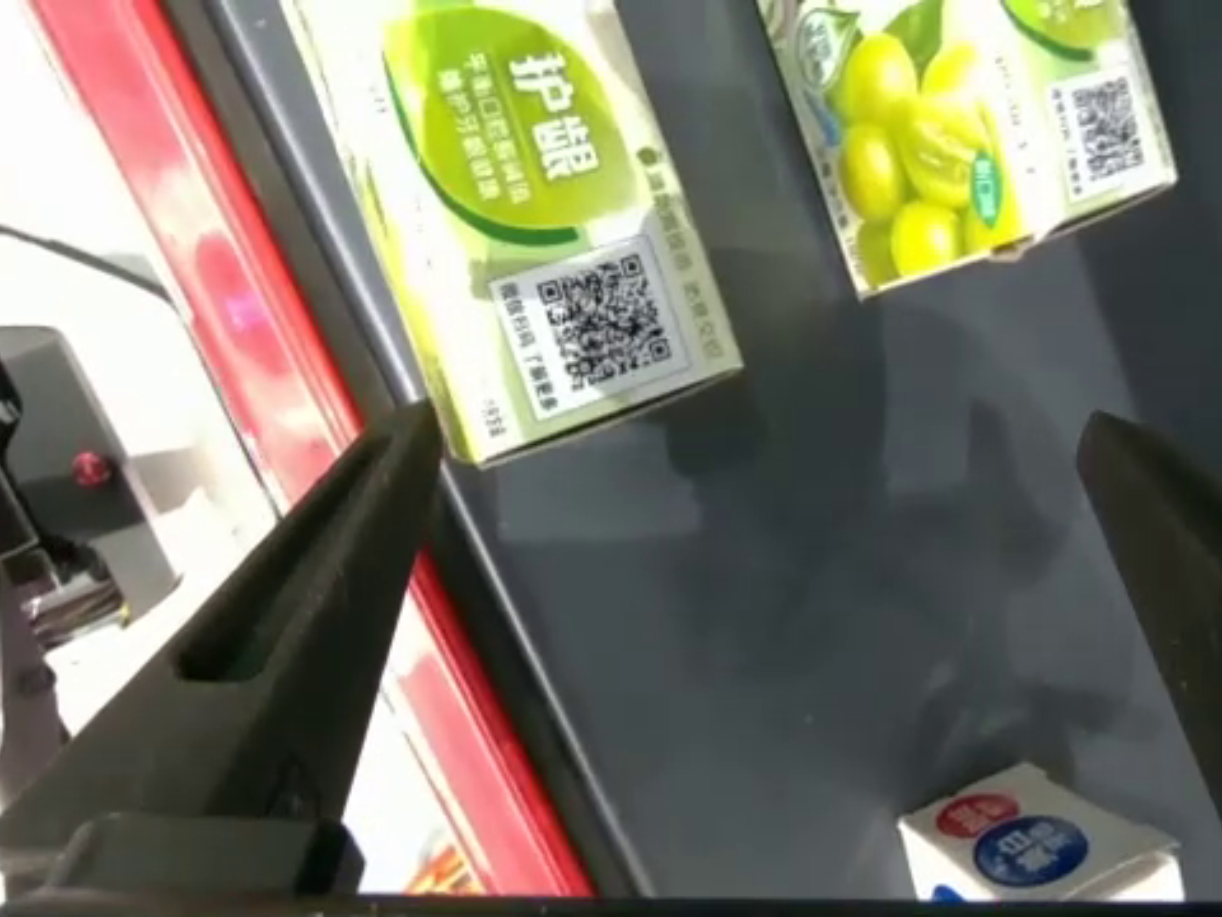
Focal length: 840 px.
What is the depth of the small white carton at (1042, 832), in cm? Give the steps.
Real span ~ 5.2 cm
Opposite edges: (899, 832), (1159, 832)
Span in pixels = 1159 - 899 = 260 px
Distance from the camera = focal length * real span / span in pixels = 840 * 5.2 / 260 = 16.8 cm
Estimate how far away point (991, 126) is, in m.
0.140
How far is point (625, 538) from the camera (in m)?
0.170
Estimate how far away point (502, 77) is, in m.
0.105
